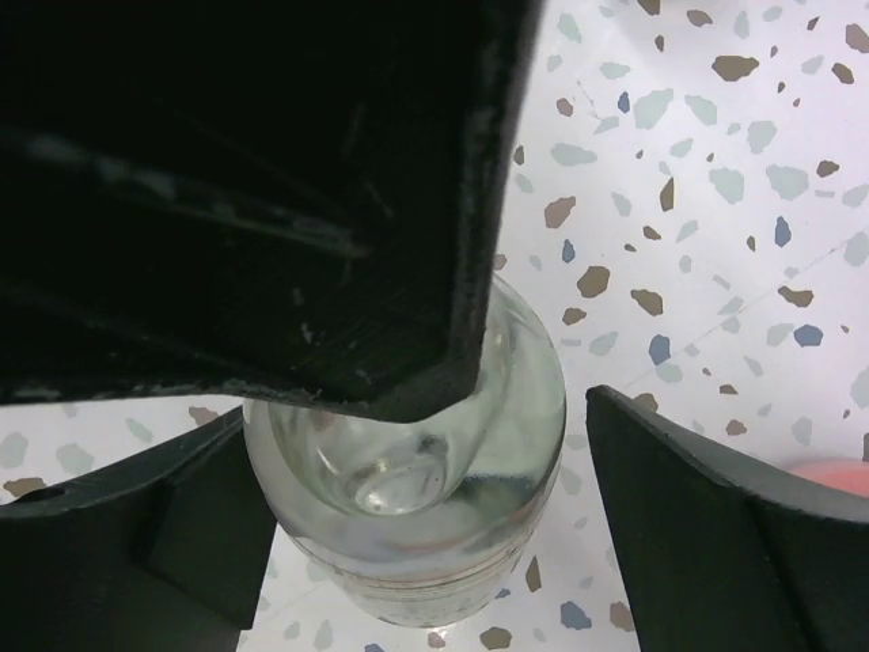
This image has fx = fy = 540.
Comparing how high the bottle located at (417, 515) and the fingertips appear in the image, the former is lower.
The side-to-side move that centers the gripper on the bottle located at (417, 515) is 0.003 m to the left.
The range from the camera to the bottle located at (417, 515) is 0.086 m.
